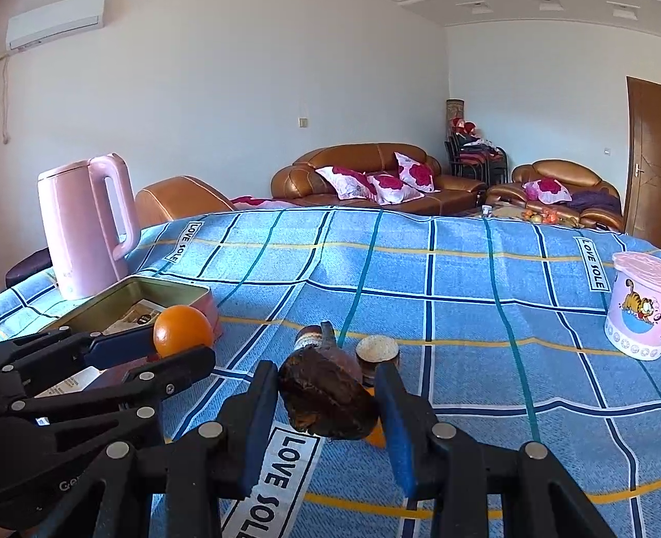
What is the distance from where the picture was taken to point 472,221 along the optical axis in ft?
1.33

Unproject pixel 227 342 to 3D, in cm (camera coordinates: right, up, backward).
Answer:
(-9.6, -6.8, -28.1)

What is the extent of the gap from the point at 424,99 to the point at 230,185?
9.029ft

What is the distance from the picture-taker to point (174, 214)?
1.14 m

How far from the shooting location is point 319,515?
0.13 metres

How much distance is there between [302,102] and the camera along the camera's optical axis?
2615 millimetres

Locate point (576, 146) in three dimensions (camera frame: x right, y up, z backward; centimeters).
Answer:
(293.6, 150.8, -274.4)

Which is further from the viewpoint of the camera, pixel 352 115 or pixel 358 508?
pixel 352 115

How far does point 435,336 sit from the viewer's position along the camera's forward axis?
269 millimetres

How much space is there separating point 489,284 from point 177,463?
35.8 centimetres

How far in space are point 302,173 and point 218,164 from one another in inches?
26.80

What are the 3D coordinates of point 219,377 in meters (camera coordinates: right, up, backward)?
(-0.089, -0.086, -0.233)

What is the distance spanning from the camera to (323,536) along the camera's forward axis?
0.388ft

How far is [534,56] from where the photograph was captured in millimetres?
2710

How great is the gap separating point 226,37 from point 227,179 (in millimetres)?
1266

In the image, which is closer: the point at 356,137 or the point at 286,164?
the point at 286,164

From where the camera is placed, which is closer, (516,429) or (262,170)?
(516,429)

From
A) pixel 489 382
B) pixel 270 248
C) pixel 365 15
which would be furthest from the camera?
pixel 365 15

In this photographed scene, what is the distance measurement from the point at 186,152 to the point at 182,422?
2391 millimetres

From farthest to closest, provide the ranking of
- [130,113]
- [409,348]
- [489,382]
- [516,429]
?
1. [130,113]
2. [409,348]
3. [489,382]
4. [516,429]

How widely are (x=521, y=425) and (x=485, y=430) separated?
2.6 centimetres

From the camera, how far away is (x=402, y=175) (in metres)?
2.87

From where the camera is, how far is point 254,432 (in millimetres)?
76
